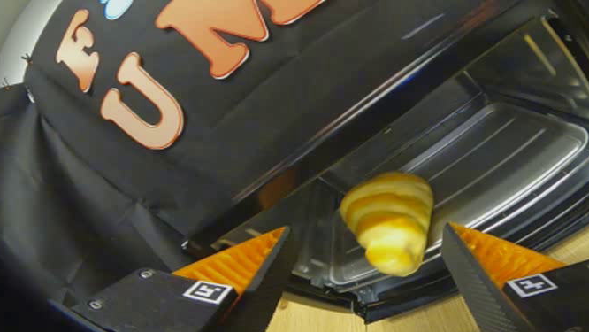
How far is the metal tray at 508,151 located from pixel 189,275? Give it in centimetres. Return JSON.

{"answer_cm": 24.6}

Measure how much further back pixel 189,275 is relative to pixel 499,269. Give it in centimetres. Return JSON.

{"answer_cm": 2.4}

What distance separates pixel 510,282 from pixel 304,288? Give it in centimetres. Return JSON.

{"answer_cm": 19.0}

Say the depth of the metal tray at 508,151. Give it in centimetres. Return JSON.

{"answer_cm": 18.9}

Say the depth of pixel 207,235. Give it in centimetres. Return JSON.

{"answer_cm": 19.6}

